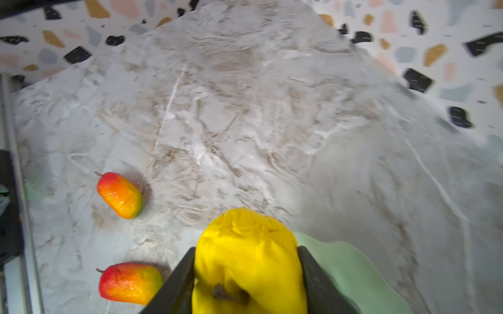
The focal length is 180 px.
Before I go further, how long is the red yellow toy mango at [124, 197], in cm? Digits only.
8.1
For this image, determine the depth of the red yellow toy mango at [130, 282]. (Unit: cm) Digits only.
22.7
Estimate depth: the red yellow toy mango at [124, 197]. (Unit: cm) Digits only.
26.8
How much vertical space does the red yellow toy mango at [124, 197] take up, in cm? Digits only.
4.0
